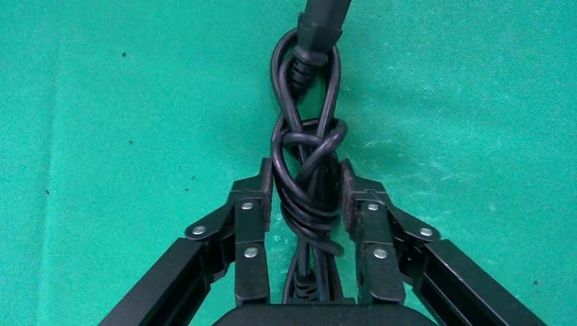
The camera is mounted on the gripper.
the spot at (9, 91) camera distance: 19 cm
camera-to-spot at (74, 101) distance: 19 cm
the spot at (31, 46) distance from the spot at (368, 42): 21 cm
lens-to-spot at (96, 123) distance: 19 cm
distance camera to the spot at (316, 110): 17 cm
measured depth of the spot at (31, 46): 19 cm
